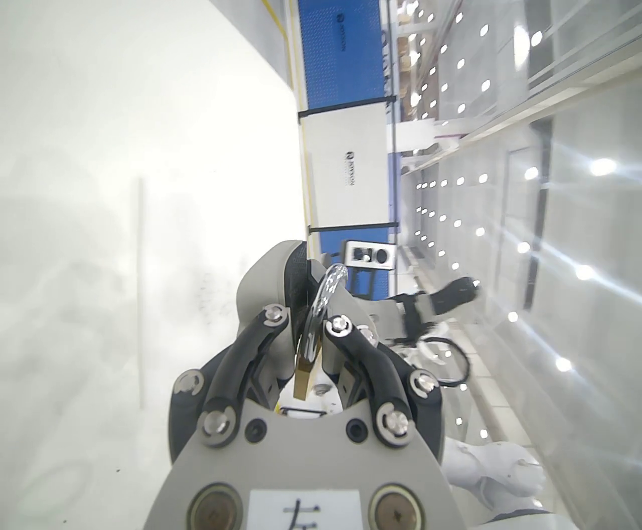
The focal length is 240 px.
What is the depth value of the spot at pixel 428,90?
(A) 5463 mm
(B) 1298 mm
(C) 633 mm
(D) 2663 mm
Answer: (A)
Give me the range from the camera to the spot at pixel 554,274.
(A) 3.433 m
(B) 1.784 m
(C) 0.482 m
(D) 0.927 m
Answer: (A)
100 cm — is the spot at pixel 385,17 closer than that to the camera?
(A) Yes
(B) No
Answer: (B)
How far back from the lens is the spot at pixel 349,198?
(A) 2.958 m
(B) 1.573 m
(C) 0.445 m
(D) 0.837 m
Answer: (A)
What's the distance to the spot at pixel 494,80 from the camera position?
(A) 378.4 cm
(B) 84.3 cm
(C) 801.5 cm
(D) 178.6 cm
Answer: (A)
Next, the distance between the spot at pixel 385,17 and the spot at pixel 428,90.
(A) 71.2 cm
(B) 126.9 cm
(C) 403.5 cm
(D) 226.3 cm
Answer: (C)
